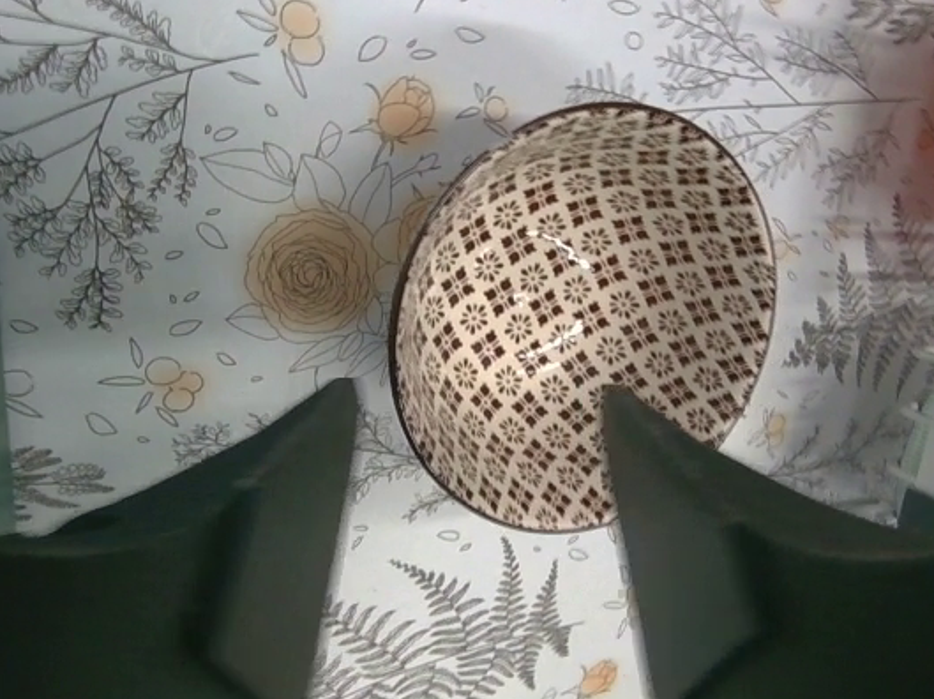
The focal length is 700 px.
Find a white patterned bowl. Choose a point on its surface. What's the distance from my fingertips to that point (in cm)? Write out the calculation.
Where the fingertips would meet: at (477, 397), depth ≈ 14.9 cm
White patterned bowl: at (583, 316), depth ≈ 23.6 cm
Ahead = object depth - fingertip depth = 23.6 - 14.9 = 8.7 cm
Right of the fingertips ≈ 3.5 cm
Down from the fingertips ≈ -1.7 cm
Distance = √(ahead² + right² + down²) = √(8.7² + 3.5² + (-1.7)²) = 9.5 cm
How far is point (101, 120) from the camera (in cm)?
17.8
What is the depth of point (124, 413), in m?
0.198
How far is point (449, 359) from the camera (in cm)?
21.6
